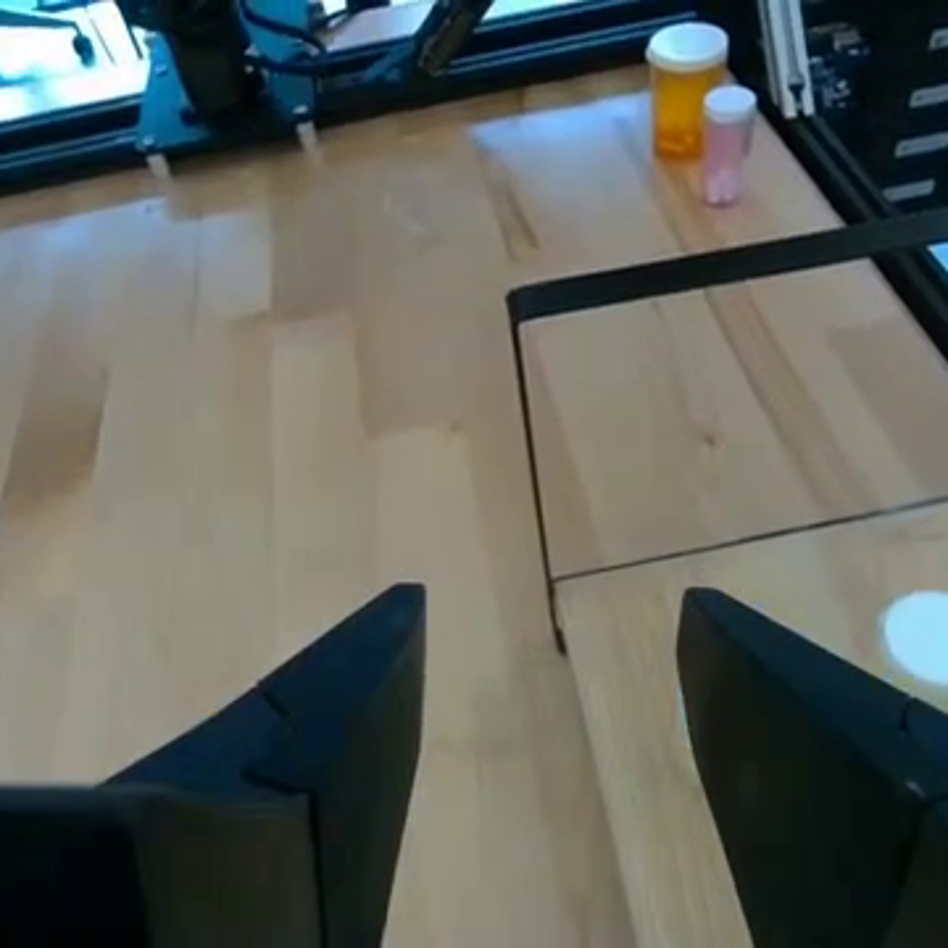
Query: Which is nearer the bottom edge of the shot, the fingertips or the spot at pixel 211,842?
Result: the spot at pixel 211,842
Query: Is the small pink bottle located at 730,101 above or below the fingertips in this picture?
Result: above
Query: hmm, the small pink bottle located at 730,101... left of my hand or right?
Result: right
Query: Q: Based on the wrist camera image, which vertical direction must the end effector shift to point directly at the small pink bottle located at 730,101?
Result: up
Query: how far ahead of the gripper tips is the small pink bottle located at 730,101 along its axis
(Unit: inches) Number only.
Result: 16.2
